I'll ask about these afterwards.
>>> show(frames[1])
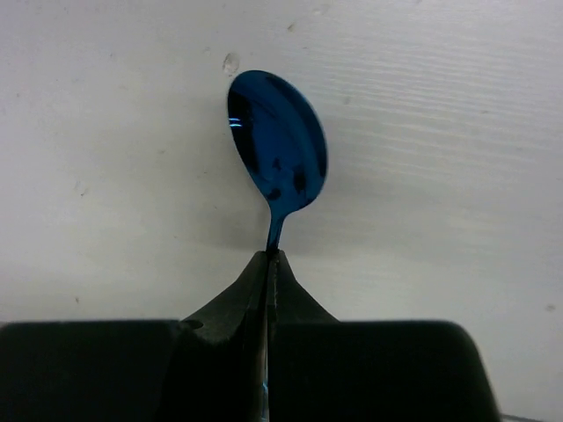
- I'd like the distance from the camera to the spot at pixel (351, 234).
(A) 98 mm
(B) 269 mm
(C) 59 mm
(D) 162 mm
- D
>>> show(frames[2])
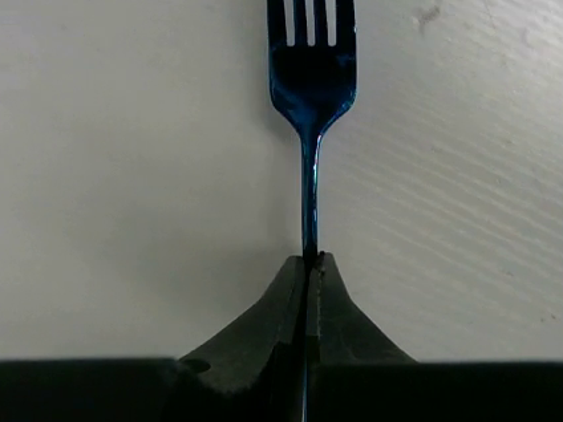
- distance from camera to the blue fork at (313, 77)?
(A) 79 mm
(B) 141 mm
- B
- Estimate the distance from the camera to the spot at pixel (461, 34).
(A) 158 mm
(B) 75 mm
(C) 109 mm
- A
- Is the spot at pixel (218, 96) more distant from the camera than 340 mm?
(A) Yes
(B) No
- B
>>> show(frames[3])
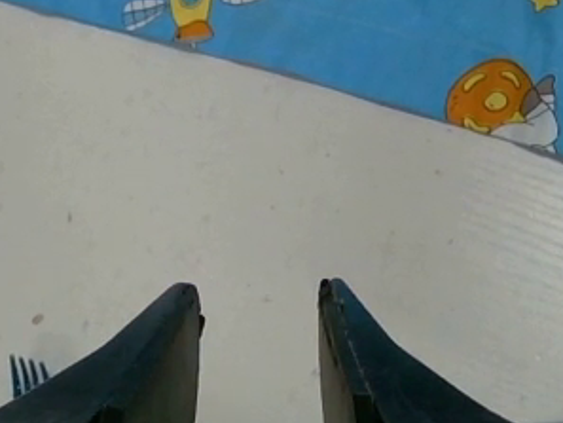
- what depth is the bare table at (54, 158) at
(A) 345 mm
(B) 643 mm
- A
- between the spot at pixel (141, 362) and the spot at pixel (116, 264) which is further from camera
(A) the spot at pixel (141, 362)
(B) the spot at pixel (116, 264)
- B
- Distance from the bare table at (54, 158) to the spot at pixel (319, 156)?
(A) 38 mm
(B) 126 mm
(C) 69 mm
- B
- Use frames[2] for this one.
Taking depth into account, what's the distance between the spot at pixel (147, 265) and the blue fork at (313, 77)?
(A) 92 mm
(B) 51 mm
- A
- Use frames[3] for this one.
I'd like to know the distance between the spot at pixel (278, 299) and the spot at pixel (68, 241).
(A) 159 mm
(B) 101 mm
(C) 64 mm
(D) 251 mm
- B
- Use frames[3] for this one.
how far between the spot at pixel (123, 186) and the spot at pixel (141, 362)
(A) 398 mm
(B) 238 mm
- B
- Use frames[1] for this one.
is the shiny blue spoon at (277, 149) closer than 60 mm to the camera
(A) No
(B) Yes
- A
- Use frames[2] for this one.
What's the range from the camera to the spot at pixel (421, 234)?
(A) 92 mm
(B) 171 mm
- B
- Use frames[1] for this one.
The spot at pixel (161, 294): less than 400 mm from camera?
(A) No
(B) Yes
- B
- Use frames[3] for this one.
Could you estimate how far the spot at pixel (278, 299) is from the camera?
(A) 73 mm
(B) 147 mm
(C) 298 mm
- C
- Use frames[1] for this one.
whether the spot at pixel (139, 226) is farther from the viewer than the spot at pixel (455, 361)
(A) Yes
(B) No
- A
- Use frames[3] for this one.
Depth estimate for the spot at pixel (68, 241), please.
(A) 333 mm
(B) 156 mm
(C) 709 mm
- A
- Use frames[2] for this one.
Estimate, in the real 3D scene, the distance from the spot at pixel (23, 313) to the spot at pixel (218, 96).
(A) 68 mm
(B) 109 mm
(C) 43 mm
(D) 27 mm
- B
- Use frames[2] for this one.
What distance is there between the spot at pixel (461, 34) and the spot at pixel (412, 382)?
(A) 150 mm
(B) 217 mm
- A
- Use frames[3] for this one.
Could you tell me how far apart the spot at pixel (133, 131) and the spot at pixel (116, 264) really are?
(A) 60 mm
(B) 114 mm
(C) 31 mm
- A
